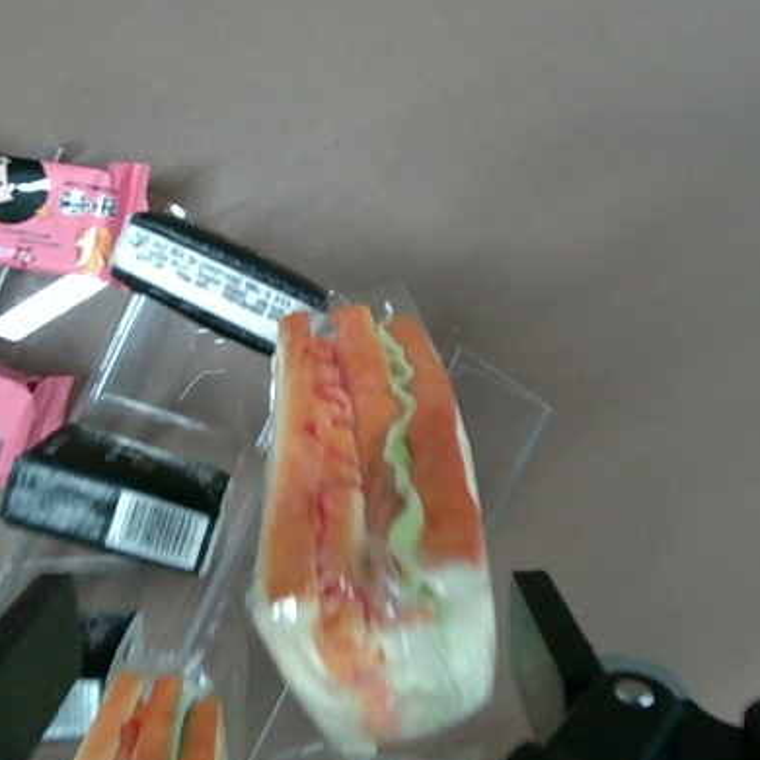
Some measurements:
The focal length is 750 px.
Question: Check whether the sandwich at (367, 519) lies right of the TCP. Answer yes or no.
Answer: Yes.

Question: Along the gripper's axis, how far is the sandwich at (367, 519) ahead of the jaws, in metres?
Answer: 0.013 m.

